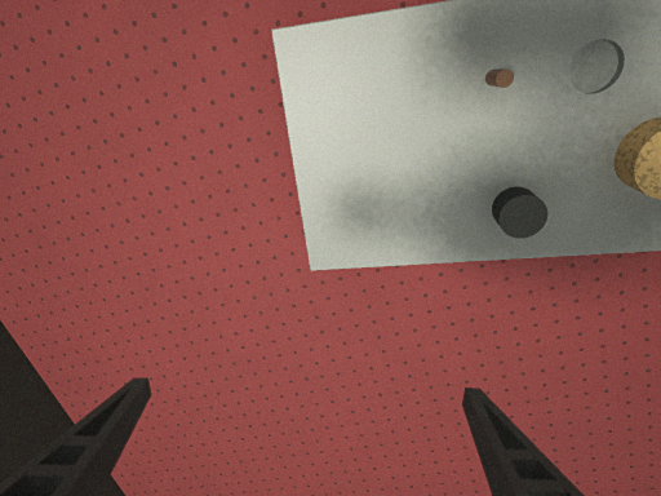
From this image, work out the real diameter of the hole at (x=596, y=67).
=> 2cm
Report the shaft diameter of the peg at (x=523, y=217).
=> 2cm
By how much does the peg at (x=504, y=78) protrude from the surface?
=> 2cm
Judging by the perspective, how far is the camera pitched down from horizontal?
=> 65°
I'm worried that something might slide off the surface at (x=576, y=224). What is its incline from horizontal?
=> 0°
